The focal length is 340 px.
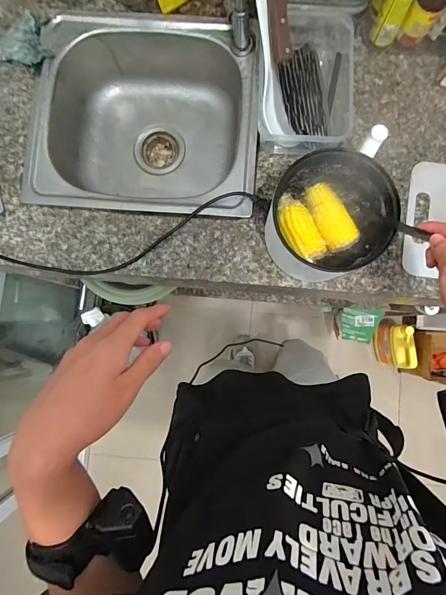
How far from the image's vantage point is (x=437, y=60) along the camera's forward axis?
605 mm

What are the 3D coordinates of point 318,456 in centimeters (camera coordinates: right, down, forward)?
(8.7, 14.5, 31.5)

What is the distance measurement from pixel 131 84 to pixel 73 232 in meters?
0.374

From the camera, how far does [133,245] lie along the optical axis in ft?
1.964

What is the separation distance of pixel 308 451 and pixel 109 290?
0.664 m

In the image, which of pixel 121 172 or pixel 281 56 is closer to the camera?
pixel 281 56

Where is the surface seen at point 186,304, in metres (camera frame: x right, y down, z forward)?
(-0.168, 0.034, 1.584)

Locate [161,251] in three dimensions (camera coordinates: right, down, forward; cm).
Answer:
(-10.7, -7.9, 59.4)

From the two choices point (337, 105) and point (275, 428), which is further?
point (337, 105)

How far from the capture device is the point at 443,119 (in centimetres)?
60.1

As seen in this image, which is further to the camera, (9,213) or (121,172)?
(121,172)

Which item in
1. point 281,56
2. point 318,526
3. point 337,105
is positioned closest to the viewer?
point 318,526

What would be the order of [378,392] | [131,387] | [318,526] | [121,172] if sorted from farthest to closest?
[378,392] → [121,172] → [131,387] → [318,526]

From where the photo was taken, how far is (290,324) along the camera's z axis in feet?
4.414

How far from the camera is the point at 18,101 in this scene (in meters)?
0.625

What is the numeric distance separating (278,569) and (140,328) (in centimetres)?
19.8

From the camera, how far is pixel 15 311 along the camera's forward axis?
1024mm

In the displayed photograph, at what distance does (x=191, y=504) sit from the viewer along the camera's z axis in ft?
0.963

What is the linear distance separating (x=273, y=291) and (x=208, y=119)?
454 mm

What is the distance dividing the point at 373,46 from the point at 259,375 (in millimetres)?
603

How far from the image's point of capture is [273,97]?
572 mm

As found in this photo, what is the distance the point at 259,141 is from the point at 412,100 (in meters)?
0.281

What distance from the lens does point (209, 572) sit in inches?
8.33
